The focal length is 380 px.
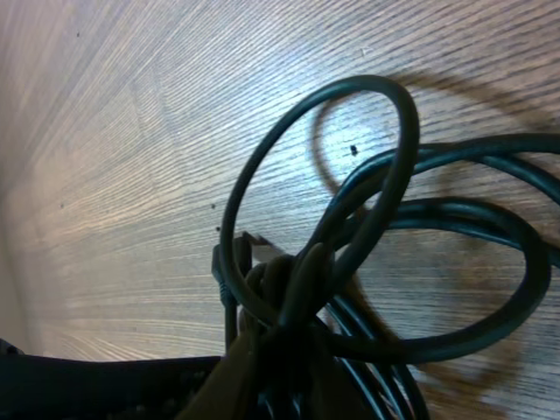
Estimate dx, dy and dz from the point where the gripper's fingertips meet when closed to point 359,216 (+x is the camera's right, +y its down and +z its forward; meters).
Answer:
(0.032, -0.032, 0.056)

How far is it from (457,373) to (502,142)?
3.48 inches

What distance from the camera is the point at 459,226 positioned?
0.131 meters

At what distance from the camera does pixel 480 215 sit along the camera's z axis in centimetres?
12.5

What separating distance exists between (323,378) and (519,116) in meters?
0.101

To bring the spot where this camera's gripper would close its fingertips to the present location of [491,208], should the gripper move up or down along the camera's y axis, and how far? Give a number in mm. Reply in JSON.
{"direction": "up", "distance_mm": 35}

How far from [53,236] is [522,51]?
1.760ft

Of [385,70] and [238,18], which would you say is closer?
[385,70]

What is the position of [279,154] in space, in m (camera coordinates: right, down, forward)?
(0.000, -0.027, 0.188)

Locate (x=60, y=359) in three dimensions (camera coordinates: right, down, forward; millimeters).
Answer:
(-53, 36, 91)

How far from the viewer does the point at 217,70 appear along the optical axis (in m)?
0.210

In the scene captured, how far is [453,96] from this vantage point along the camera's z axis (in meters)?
0.128

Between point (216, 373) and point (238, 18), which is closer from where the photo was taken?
point (216, 373)

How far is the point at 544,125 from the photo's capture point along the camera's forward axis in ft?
0.367

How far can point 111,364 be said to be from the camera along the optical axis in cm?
9.4

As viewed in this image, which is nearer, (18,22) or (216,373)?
(216,373)

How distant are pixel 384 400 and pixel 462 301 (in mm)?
59

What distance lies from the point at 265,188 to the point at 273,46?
2.75 inches

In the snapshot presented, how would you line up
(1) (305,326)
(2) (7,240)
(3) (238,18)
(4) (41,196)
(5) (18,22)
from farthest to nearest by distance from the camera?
1. (2) (7,240)
2. (4) (41,196)
3. (5) (18,22)
4. (3) (238,18)
5. (1) (305,326)

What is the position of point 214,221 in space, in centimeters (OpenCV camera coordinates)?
(-4.1, 0.7, 23.6)

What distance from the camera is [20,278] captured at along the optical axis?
2.261ft

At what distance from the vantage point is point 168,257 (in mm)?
284

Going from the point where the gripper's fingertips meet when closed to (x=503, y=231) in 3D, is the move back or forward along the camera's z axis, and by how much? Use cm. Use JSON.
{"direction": "forward", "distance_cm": 2.7}

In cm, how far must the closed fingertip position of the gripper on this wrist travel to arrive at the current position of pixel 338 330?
9.1

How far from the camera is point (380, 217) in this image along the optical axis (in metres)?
0.091

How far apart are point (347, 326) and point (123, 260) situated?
24.6cm

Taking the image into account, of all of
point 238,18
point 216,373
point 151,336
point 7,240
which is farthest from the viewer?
point 7,240
